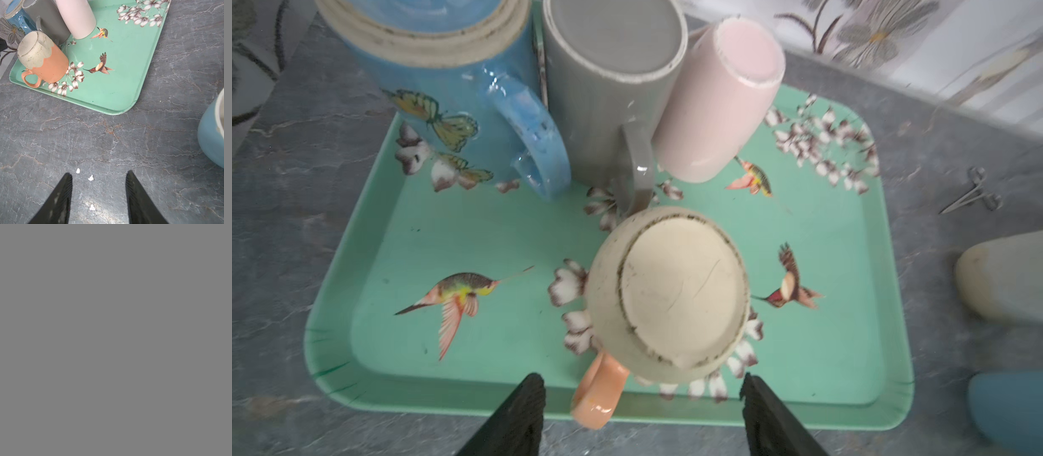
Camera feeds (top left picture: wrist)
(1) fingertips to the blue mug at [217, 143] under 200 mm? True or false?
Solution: true
